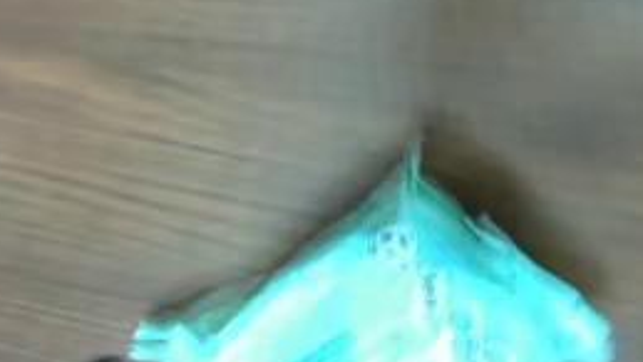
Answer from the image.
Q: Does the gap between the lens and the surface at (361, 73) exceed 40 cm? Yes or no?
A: no
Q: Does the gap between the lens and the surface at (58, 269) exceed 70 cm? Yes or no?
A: no
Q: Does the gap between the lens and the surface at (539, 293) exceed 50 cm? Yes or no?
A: no
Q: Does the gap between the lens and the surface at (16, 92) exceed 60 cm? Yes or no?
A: no
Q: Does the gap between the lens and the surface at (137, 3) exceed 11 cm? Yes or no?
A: yes
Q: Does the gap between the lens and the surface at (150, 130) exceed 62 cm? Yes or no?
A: no
